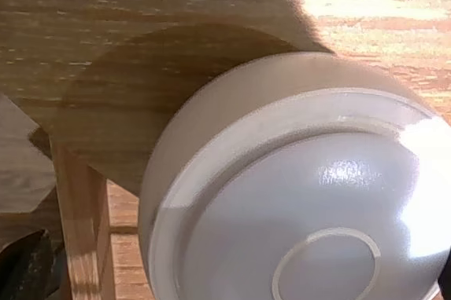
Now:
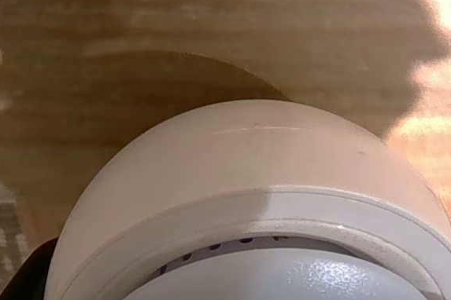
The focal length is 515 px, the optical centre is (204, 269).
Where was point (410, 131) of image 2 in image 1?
hidden
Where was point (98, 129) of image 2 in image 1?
[148, 95]
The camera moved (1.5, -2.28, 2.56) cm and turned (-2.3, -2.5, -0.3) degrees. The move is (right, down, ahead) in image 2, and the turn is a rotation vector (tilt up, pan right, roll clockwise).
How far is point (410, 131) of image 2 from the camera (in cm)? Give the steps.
In image 1: hidden, so can't triangulate
Depth ≈ 12.1 cm
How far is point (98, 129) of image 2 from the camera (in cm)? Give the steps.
In image 1: (148, 95)
Lens distortion: small
With the camera's turn undone = (148, 95) rotated by (2.3, 2.5, 0.3) degrees = (171, 72)
Parallax in x = 171 − 98 = 73 px
Pixels from centre = 171 − 204 = -33 px
Depth = (focal length × move right − pixels from centre × move ahead) ÷ parallax = (515 × 1.5 − (-33) × 2.56) ÷ 73 = (772.5 − (-84.48)) ÷ 73 = 856.98 ÷ 73 = 11.7 cm
